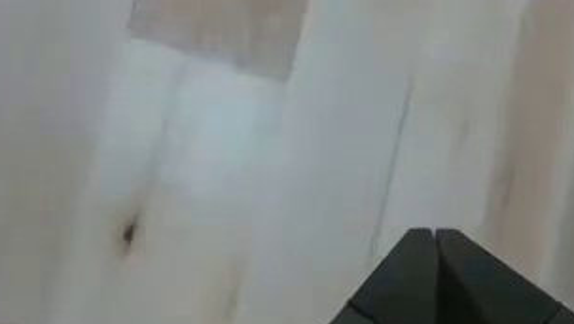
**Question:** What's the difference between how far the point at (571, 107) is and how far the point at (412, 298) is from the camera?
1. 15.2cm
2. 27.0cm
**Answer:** 1.

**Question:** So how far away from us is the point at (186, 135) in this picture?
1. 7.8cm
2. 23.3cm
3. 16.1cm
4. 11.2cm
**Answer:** 3.

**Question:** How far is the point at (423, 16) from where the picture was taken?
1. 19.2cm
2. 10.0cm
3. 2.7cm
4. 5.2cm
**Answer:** 1.

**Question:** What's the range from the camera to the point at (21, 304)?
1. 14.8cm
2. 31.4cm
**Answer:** 1.

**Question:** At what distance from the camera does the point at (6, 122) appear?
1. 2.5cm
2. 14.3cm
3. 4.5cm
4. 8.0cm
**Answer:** 2.

